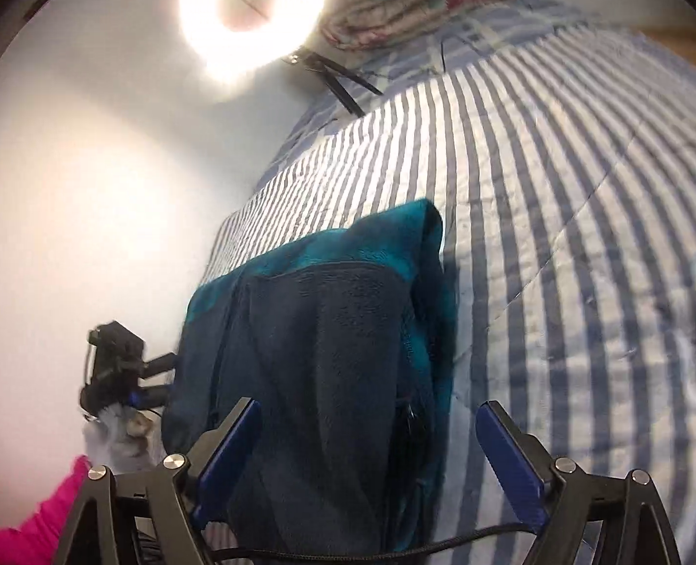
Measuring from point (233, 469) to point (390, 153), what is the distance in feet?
1.172

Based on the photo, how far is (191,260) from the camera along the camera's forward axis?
2.344 ft

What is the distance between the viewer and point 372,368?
0.426 feet

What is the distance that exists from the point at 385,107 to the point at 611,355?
0.479 meters

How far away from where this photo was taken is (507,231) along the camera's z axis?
0.178 m

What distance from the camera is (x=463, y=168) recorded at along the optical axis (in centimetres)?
24.0

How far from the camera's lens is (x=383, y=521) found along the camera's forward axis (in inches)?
4.17

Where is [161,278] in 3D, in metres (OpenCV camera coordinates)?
(-0.460, -0.020, 0.649)

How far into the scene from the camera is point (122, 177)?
0.576m

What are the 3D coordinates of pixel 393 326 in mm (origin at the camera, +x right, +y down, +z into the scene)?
(21, 20, 139)

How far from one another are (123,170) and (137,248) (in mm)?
218

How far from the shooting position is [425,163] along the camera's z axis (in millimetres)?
285

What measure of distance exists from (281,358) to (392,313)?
67mm

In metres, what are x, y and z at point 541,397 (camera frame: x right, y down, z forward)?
(0.094, 0.054, 0.117)

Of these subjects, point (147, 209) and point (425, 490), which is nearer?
point (425, 490)

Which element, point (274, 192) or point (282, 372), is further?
point (274, 192)

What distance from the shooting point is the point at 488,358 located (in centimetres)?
14.8

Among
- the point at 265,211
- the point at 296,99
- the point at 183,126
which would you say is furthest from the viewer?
the point at 296,99

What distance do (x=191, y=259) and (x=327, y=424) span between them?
72.3 cm

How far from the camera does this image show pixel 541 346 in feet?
0.426

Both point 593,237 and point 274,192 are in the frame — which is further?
point 274,192

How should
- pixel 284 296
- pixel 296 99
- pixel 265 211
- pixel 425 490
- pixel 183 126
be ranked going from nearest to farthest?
pixel 425 490 < pixel 284 296 < pixel 265 211 < pixel 183 126 < pixel 296 99

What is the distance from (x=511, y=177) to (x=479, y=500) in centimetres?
21.6
